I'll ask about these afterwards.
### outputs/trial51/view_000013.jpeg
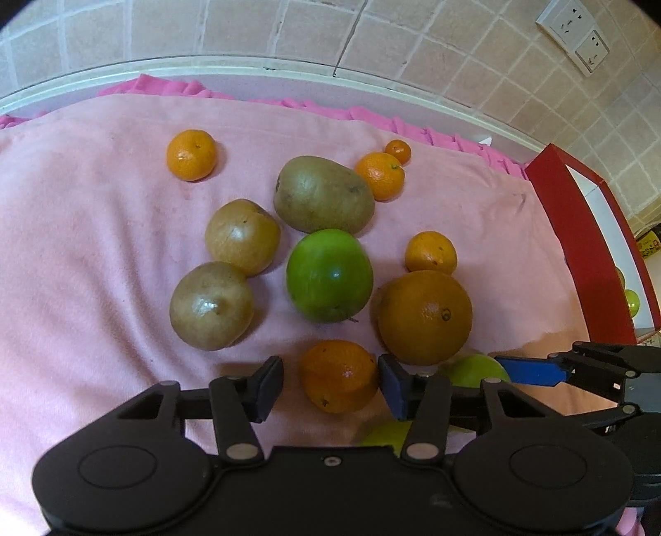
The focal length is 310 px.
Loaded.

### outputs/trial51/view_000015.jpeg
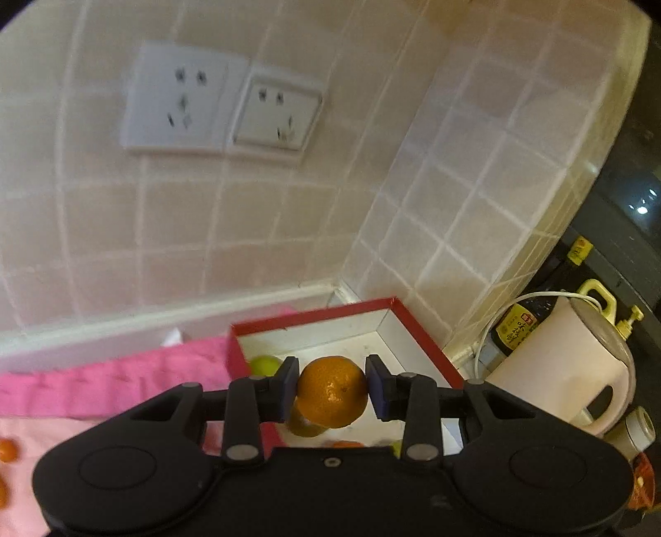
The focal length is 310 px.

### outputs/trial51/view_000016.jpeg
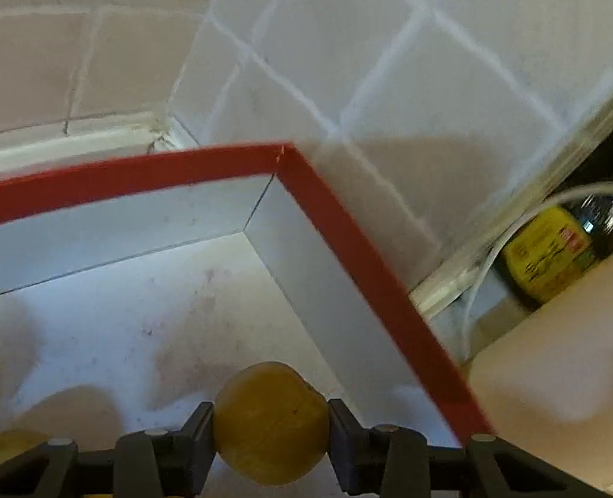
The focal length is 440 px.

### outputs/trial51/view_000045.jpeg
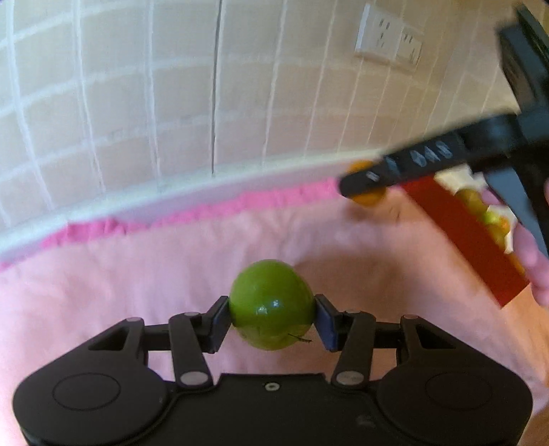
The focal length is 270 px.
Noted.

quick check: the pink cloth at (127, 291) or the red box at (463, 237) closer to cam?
The pink cloth.
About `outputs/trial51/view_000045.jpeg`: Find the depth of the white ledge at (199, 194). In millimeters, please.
About 350 mm.
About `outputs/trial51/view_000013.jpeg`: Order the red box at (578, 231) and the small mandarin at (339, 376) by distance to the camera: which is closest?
The small mandarin.
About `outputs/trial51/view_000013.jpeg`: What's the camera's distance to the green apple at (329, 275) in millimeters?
About 161 mm.
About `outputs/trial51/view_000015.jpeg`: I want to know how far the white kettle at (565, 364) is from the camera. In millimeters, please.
About 316 mm.
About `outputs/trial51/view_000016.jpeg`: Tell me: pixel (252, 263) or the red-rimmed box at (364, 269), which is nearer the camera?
The red-rimmed box at (364, 269).
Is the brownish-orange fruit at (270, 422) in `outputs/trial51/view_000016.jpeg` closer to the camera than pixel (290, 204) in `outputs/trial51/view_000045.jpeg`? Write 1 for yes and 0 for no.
1
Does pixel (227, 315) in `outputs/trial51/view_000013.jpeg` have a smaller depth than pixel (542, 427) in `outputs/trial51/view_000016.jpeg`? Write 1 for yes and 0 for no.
1
